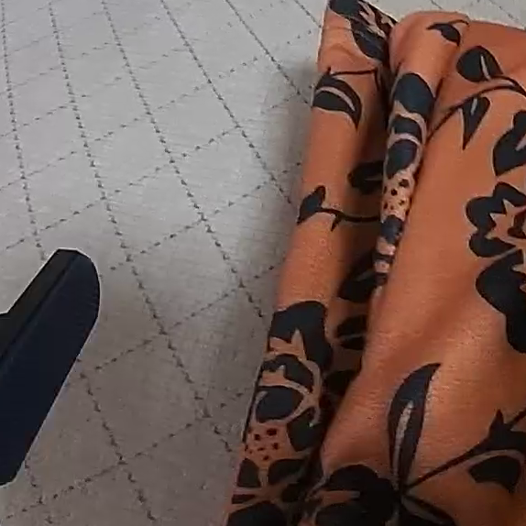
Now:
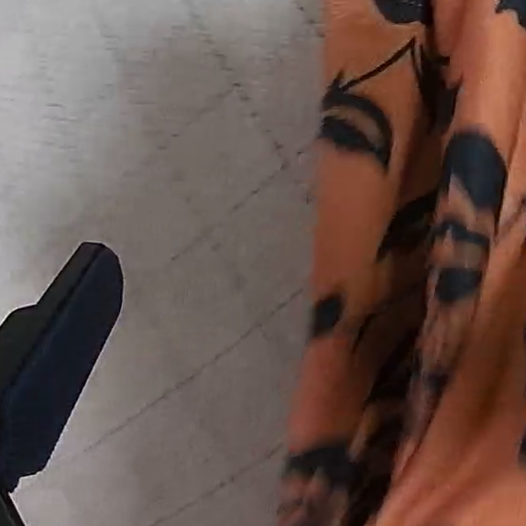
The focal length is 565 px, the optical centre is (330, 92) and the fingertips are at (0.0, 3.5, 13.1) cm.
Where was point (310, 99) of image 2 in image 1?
[295, 136]
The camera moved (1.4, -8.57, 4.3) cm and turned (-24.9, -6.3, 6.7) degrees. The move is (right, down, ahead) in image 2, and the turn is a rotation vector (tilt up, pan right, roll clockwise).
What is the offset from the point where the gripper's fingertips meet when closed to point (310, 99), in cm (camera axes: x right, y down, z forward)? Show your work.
Same point in image 1: (295, 136)
Lens distortion: small
With the camera's turn undone = (295, 136) rotated by (24.9, 6.3, -6.7) degrees = (348, -118)
Shift in y = -118 - 99 = -217 px
Pixels from centre = -118 - 92 = -210 px
Depth = (focal length · move down - pixels from centre · move ahead) / shift = (565 · (-8.57) - (-210) · 4.3) / (-217) = (-4842.05 - (-903)) / (-217) = -3939.05 / (-217) = 18.2 cm
Right of the camera = (x - centre x) · depth / focal length = (310 - 330) · 18.2 / 565 = -0.6 cm
Down from the camera = (y - centre y) · depth / focal length = (99 - 92) · 18.2 / 565 = 0.2 cm
From the fingertips = (right, down, depth) - fingertips = (-0.6, 0.2, 18.2) - (0.0, 3.5, 13.1) = (-0.6, -3.3, 5.1) cm
Would closing now pinch that exact spot? no
